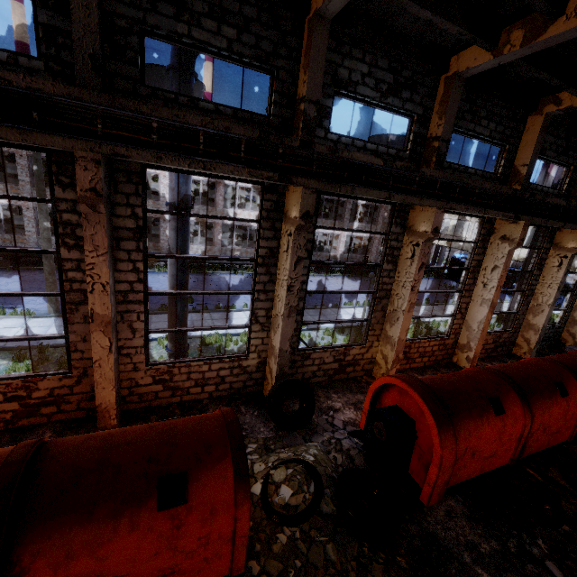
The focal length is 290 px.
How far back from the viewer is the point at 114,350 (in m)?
6.73

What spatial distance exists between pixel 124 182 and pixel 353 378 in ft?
31.4

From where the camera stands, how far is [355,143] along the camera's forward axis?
8164 millimetres

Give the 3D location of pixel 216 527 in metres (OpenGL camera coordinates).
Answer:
(-1.08, -3.60, -4.34)

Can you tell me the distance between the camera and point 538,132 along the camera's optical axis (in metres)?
10.1

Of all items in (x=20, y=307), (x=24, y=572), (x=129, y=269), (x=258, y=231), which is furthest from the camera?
(x=20, y=307)

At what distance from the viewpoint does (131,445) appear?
4465 mm

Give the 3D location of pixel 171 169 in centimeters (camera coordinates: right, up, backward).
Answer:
(-269, 275, -665)

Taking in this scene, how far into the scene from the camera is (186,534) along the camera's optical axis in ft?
13.6

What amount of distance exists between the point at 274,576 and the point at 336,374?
6.35 meters

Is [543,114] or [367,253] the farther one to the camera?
[367,253]

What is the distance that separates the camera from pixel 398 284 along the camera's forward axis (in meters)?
10.1

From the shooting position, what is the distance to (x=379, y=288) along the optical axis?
10133 mm

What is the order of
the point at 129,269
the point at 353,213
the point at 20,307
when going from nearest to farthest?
the point at 129,269, the point at 20,307, the point at 353,213

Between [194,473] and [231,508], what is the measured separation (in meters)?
0.79

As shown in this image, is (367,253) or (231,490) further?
(367,253)

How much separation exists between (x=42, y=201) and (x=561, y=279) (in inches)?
745

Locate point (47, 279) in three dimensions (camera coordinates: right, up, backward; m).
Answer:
(-11.32, 0.40, -13.54)

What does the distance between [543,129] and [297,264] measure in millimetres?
10313

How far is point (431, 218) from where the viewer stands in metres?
8.87

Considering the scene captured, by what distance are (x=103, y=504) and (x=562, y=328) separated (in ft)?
71.5

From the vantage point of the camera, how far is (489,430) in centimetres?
689

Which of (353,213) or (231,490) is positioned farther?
(353,213)
